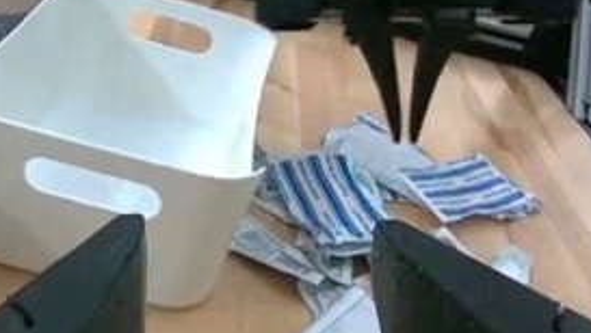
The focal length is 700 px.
nearer to lens (the point at (x=308, y=65) / the point at (x=540, y=269)):
point at (x=540, y=269)
the point at (x=436, y=187) camera range (centimetres):
50
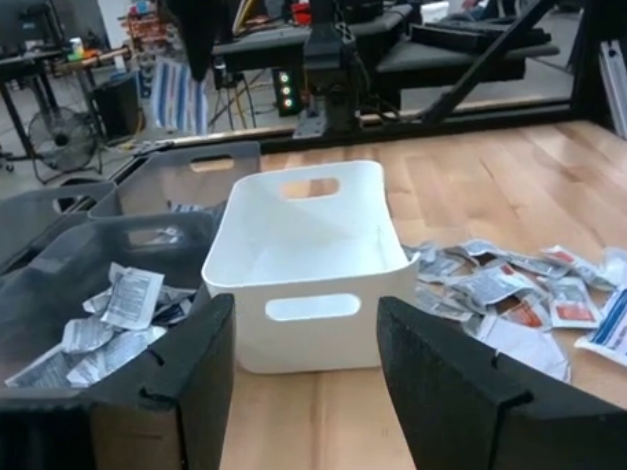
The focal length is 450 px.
nearer to lens (the point at (x=118, y=353) / the point at (x=116, y=121)):
point at (x=118, y=353)
the point at (x=516, y=419) camera range (centimetres):
6
